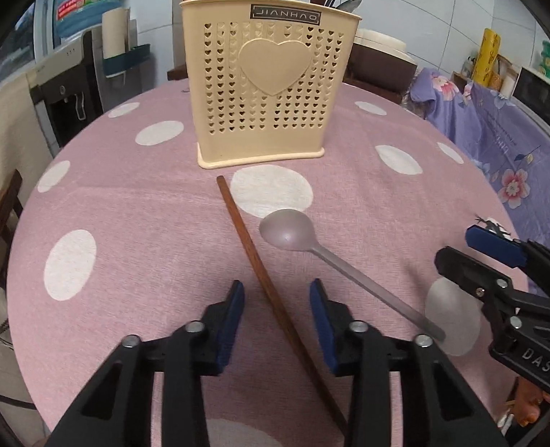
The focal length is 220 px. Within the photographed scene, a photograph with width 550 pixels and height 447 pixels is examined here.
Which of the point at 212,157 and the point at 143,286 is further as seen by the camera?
the point at 212,157

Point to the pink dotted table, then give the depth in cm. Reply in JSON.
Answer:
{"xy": [132, 217], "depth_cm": 15.7}

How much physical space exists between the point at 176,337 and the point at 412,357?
0.086m

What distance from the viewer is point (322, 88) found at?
16.5cm

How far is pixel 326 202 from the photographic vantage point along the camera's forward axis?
7.24 inches

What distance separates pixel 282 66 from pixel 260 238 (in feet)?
0.440

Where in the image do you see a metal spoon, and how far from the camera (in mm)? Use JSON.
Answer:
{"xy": [313, 247], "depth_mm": 152}

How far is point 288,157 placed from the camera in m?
0.216

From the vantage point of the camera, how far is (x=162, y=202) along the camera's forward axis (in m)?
0.170

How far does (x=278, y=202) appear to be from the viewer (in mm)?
178

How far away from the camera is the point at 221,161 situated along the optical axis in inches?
7.91

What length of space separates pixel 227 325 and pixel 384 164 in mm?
242

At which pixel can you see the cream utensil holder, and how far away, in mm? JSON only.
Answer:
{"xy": [267, 83], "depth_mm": 151}

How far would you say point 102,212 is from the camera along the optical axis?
158 mm

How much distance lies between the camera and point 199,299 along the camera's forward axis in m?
0.123

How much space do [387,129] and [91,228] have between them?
0.418 meters

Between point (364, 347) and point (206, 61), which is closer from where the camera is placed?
point (364, 347)

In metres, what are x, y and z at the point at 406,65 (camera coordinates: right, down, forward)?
(0.392, -0.479, 0.449)

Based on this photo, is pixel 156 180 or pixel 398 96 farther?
pixel 398 96

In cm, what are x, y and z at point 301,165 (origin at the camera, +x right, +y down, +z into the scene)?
(2.7, -5.8, 21.4)
